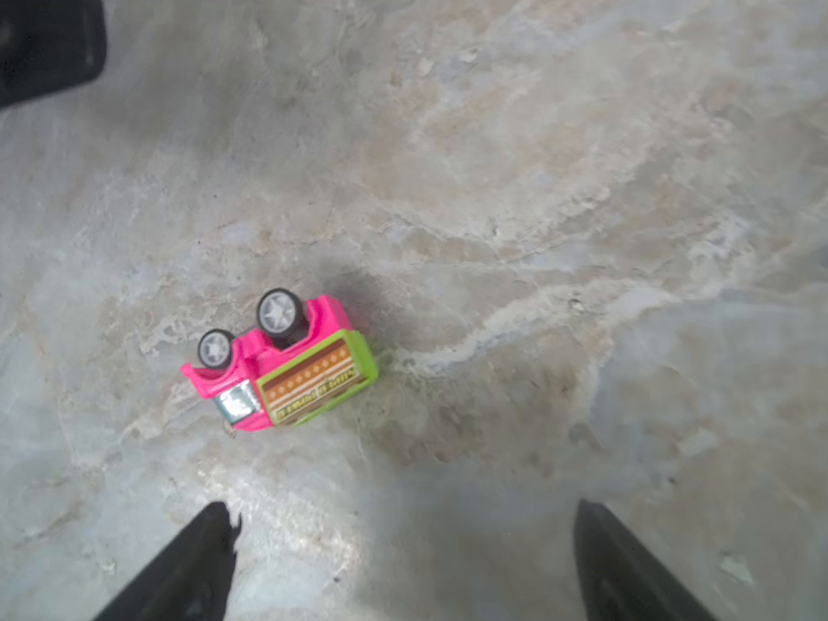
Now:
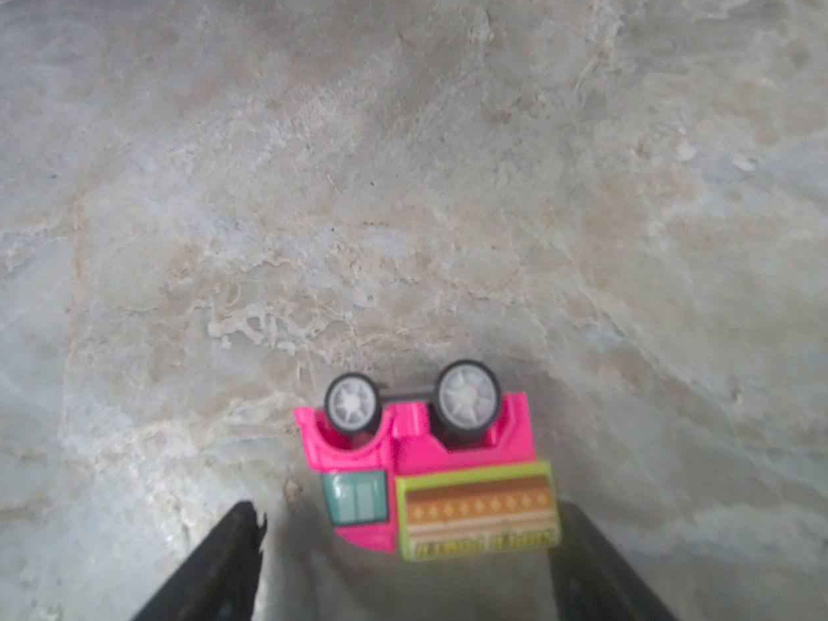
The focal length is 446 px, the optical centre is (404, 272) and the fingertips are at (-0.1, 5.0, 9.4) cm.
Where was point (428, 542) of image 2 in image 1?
[282, 408]
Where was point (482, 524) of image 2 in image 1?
[311, 383]
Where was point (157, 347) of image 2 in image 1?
[112, 376]
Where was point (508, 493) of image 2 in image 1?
[322, 359]
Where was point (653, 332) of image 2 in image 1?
[431, 212]
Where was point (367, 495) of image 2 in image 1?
[242, 398]
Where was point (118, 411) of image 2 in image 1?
[103, 428]
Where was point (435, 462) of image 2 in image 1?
[277, 361]
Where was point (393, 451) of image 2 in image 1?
[251, 366]
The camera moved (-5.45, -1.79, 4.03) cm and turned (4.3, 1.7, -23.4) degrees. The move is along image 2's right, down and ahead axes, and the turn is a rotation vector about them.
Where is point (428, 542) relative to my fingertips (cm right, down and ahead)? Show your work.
In image 1: (282, 408)
Lens distortion: small
With the camera's turn undone = (282, 408) rotated by (-4.3, -1.7, 23.4) degrees = (213, 381)
Shift in x = 213 - 428 = -215 px
Pixels from centre = 213 - 404 = -191 px
Depth = (focal length * move right - pixels from centre * move ahead) / shift = (446 * (-5.45) - (-191) * 4.03) / (-215) = (-2430.7 - (-769.73)) / (-215) = -1660.97 / (-215) = 7.7 cm
Right of the camera: about 0.4 cm
Down from the camera: about 4.4 cm
Offset = (right, down, depth) - fingertips = (0.4, 4.4, 7.7) - (-0.1, 5.0, 9.4) = (0.5, -0.6, -1.7) cm
Between the fingers? maybe
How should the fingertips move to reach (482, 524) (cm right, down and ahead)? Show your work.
In image 1: (311, 383)
Lens distortion: small
With the camera's turn undone = (311, 383) rotated by (-4.3, -1.7, 23.4) degrees = (251, 369)
Shift in x = 251 - 482 = -231 px
Pixels from centre = 251 - 404 = -153 px
Depth = (focal length * move right - pixels from centre * move ahead) / shift = (446 * (-5.45) - (-153) * 4.03) / (-231) = (-2430.7 - (-616.59)) / (-231) = -1814.11 / (-231) = 7.9 cm
Right of the camera: about 1.4 cm
Down from the camera: about 4.2 cm
Offset = (right, down, depth) - fingertips = (1.4, 4.2, 7.9) - (-0.1, 5.0, 9.4) = (1.5, -0.8, -1.5) cm
Between the fingers? maybe
